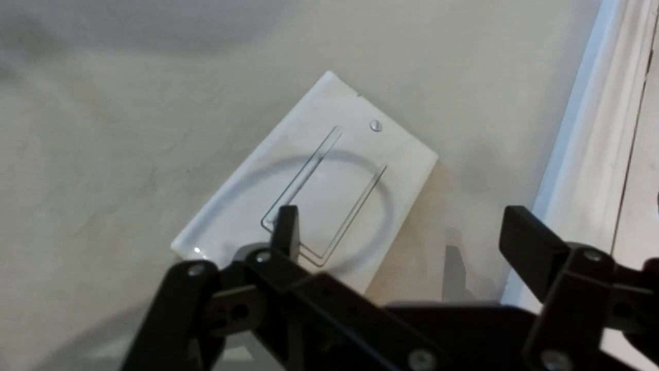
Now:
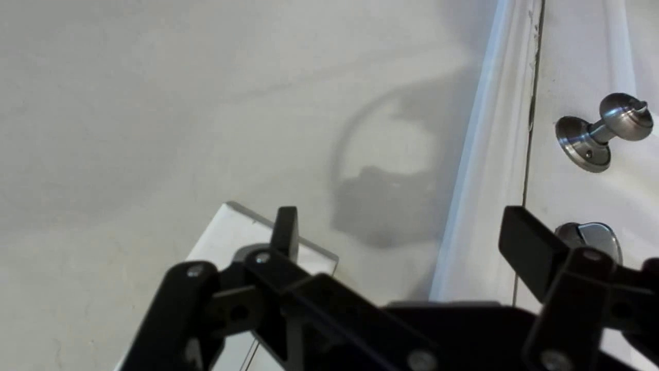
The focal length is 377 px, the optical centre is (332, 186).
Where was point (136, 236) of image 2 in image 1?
[236, 81]
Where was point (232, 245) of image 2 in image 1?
[333, 113]
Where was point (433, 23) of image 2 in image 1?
out of view
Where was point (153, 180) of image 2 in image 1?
[257, 30]
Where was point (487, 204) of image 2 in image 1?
[599, 139]
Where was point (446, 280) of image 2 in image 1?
[551, 202]
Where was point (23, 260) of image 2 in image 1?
[122, 77]
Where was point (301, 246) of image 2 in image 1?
[403, 132]
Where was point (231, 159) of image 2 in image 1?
[337, 30]
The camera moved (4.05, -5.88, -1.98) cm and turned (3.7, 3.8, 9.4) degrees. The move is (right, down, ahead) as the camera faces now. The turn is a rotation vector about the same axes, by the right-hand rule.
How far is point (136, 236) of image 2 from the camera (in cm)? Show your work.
Match in image 1: (236, 81)
Lens distortion: small
Without the rotation = (236, 81) rotated by (-3.7, -3.8, -9.4) degrees = (196, 124)
Shift in y = 124 - 236 = -112 px
Pixels from centre = 124 - 186 = -62 px
Depth = (focal length * move down - pixels from centre * move ahead) / shift = (377 * (-5.88) - (-62) * (-1.98)) / (-112) = (-2216.76 - 122.76) / (-112) = -2339.52 / (-112) = 20.9 cm
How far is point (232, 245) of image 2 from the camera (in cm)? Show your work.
Match in image 1: (333, 113)
Lens distortion: small
Without the rotation = (333, 113) rotated by (-3.7, -3.8, -9.4) degrees = (298, 141)
Shift in y = 141 - 245 = -104 px
Pixels from centre = 141 - 186 = -45 px
Depth = (focal length * move down - pixels from centre * move ahead) / shift = (377 * (-5.88) - (-45) * (-1.98)) / (-104) = (-2216.76 - 89.1) / (-104) = -2305.86 / (-104) = 22.2 cm
